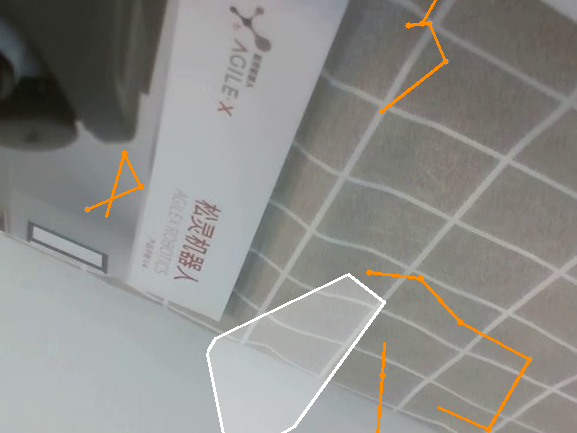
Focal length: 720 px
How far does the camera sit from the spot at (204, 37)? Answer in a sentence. The depth is 244 millimeters.
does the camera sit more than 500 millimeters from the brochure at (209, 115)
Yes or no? No
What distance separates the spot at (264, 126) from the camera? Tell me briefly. 268 millimeters, roughly.
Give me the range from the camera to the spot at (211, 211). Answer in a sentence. I'd estimate 316 millimeters.
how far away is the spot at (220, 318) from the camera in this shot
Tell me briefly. 380 millimeters, roughly.
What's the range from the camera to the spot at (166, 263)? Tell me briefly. 359 millimeters.
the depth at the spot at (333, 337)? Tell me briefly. Roughly 370 millimeters from the viewpoint.
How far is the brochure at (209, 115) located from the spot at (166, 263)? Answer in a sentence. It's about 110 millimeters.
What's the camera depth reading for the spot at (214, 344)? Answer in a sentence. The depth is 419 millimeters.
